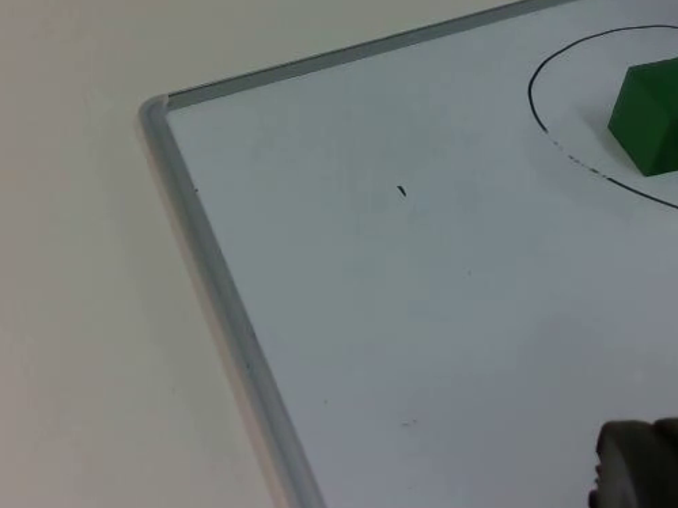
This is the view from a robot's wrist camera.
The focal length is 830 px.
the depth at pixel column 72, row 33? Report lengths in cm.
64 cm
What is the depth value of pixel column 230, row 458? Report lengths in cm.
41 cm
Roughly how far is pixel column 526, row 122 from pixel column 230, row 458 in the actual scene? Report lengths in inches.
12 in
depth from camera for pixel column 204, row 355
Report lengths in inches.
18 in
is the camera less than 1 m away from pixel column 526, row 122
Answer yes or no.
yes
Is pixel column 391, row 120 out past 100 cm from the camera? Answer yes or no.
no
